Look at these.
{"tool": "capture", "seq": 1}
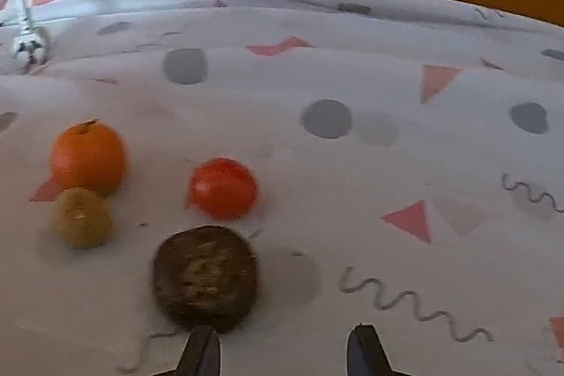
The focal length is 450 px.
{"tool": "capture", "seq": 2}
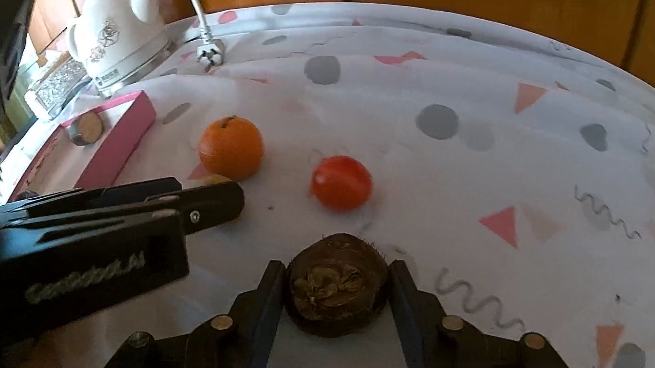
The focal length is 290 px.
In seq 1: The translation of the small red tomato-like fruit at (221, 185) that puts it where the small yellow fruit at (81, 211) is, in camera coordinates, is 2.3 inches to the left, 0.4 inches down and 0.6 inches back.
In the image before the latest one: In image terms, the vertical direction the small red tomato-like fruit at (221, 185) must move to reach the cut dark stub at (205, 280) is down.
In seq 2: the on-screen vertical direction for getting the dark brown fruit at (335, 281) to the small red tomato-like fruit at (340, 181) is up
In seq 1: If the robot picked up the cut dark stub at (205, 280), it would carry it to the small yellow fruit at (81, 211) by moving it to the left in the frame.
